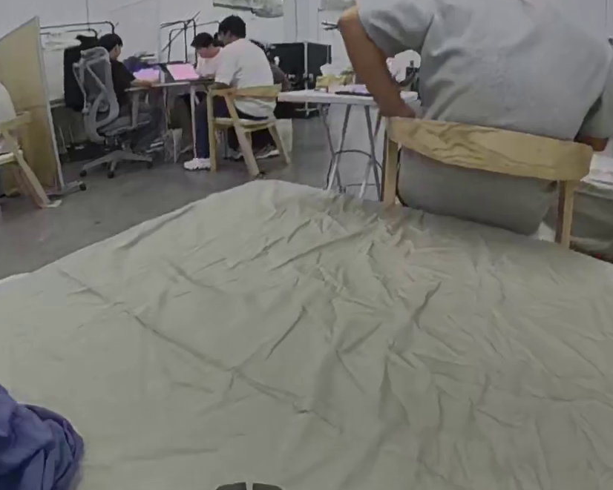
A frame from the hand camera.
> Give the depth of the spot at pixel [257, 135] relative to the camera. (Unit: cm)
368.7 cm
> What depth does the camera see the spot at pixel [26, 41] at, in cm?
244.7 cm
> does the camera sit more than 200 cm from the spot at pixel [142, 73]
Yes
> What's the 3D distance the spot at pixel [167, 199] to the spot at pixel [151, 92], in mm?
1536 mm
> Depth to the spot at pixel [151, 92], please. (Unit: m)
3.603 m
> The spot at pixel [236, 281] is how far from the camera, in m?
0.650 m
